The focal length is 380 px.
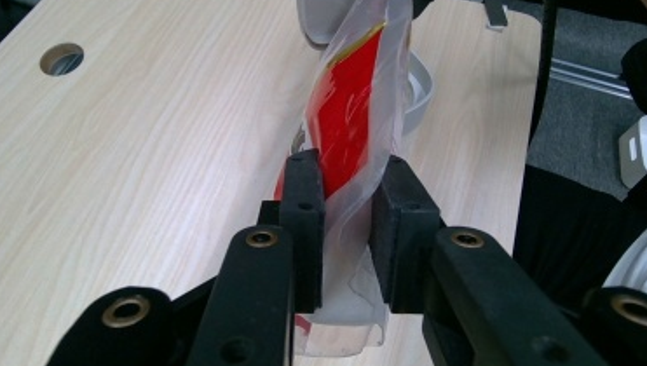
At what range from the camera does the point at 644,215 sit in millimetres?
435

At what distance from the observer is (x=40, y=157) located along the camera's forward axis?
1.220 ft

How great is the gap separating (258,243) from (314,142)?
5.4 cm

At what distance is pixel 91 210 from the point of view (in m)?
0.35

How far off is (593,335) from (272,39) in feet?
1.44

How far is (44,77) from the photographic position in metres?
0.41

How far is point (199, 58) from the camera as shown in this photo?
0.43m

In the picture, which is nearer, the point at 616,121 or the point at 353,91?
the point at 353,91

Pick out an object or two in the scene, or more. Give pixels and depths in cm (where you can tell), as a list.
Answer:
- clear film [351,105]
- lid [421,96]: 29.2 cm

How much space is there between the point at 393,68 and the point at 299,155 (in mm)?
37

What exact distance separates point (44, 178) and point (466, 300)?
420 mm

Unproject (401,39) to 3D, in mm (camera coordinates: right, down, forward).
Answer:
(22, -40, 106)

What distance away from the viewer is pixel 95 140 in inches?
14.99

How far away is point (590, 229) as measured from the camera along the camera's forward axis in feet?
1.38

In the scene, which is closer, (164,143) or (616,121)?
(164,143)

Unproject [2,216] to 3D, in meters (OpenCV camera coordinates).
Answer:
(-0.298, 0.032, 0.345)

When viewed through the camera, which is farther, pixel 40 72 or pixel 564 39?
pixel 564 39

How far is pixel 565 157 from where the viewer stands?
1073 mm
